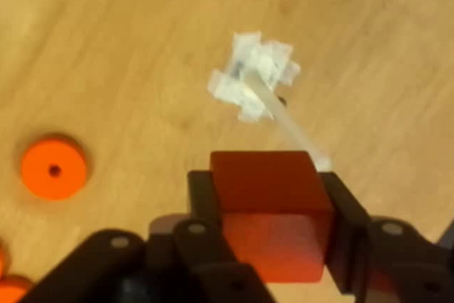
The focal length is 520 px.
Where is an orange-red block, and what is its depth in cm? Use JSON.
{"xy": [277, 210], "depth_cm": 14.1}
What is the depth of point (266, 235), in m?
0.143
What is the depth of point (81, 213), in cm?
31.4
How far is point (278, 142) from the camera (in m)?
0.314
